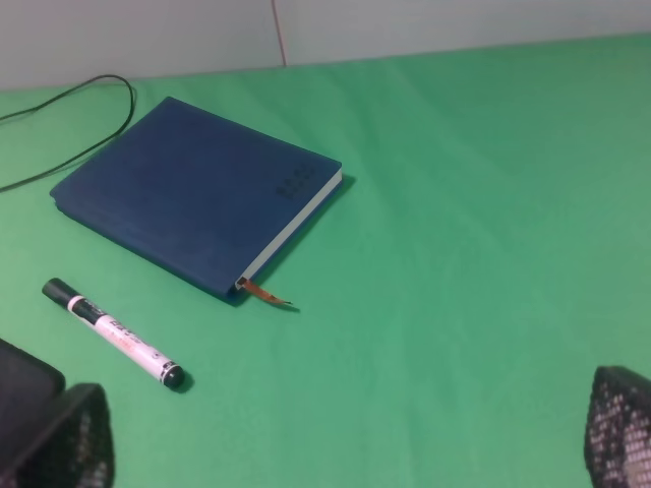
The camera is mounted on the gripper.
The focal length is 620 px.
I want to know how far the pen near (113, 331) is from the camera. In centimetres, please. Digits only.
43.3

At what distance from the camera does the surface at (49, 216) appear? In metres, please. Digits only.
0.545

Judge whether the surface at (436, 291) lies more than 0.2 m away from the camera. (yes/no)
yes

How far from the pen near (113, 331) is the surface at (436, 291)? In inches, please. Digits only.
9.0

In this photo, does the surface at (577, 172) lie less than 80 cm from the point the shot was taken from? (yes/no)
yes

